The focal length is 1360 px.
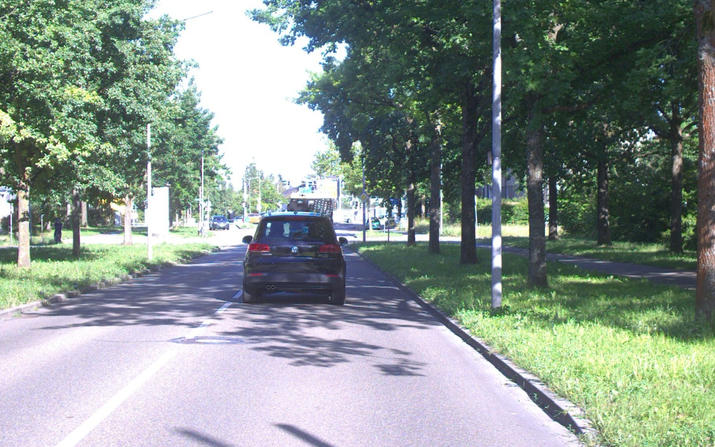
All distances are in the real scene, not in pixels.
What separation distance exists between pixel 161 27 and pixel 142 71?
1.60m

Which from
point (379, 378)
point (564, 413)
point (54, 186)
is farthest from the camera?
point (54, 186)

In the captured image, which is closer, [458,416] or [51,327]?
[458,416]

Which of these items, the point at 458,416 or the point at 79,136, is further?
the point at 79,136

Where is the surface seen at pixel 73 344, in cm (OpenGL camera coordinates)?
(-365, -154, -1745)

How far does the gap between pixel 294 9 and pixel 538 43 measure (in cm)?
655

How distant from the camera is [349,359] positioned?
15.5m

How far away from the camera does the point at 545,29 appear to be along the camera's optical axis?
22.1 m

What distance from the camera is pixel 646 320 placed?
19387 mm

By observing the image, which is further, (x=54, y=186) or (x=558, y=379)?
(x=54, y=186)

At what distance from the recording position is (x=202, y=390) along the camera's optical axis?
12.4 metres

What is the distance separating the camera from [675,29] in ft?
77.6

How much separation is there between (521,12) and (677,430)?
548 inches

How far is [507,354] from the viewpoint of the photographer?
48.8 ft

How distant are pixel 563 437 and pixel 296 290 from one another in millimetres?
13444

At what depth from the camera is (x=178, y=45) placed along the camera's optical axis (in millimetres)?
40678

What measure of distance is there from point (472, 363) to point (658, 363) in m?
2.84

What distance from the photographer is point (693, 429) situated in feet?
31.0

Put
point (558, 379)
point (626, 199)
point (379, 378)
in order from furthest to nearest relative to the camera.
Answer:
point (626, 199) > point (379, 378) > point (558, 379)

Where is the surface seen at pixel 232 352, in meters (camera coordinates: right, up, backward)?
(-1.46, -1.50, -15.93)

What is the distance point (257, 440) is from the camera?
963 centimetres

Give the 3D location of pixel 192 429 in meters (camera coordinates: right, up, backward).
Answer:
(-1.23, -1.53, -10.13)

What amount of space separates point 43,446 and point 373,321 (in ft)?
41.5
